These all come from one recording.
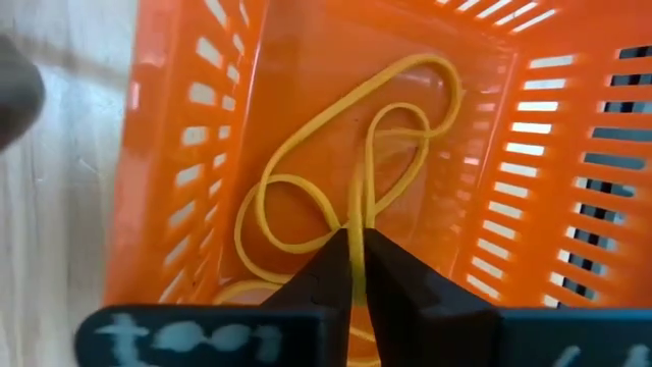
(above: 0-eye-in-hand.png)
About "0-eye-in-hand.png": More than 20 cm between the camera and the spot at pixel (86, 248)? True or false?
false
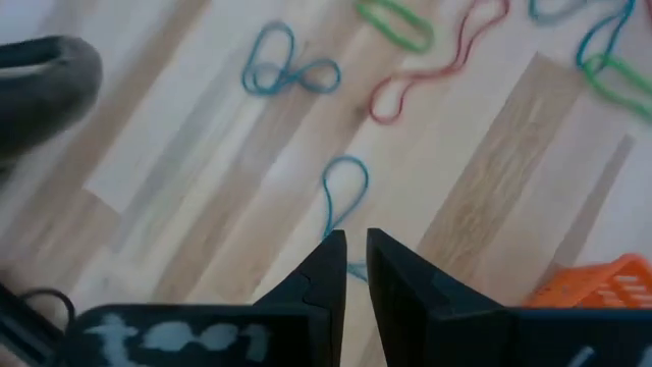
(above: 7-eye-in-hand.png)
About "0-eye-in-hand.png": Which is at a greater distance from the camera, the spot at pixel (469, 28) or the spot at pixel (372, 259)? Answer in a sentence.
Comparing the spot at pixel (469, 28) with the spot at pixel (372, 259), the object at greater depth is the spot at pixel (469, 28).
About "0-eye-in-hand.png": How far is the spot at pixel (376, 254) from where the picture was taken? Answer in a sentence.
From where the picture was taken, the spot at pixel (376, 254) is about 8.5 cm away.
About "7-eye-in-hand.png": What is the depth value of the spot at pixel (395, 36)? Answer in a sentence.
The camera depth at the spot at pixel (395, 36) is 27.6 cm.
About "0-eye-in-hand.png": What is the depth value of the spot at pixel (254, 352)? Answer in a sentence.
By my estimate, the spot at pixel (254, 352) is 3.6 cm from the camera.
